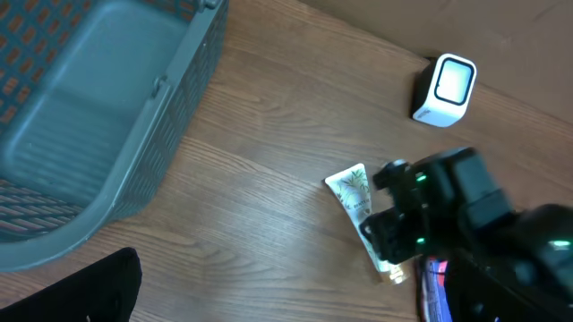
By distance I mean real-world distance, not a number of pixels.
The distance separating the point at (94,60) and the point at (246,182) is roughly 33.1cm.
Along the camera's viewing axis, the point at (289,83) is 58.0cm out.
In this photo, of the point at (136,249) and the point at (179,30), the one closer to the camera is the point at (136,249).
